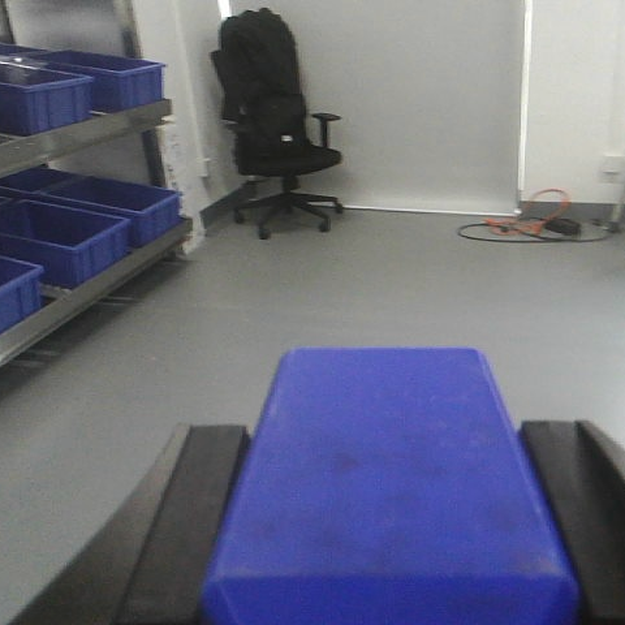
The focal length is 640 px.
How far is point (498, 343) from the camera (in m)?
2.195
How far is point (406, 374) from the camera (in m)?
0.116
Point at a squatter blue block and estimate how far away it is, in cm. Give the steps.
Pixel: (388, 504)
Edges: (236, 486), (538, 486)
Size in the image = 538 - 236 = 302 px
Physical size ≈ 4.2 cm
Distance from the camera = focal length * physical size / size in the image = 640 * 4.2 / 302 = 8.9 cm
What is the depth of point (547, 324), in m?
2.299
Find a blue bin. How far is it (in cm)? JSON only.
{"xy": [3, 287], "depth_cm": 193.7}
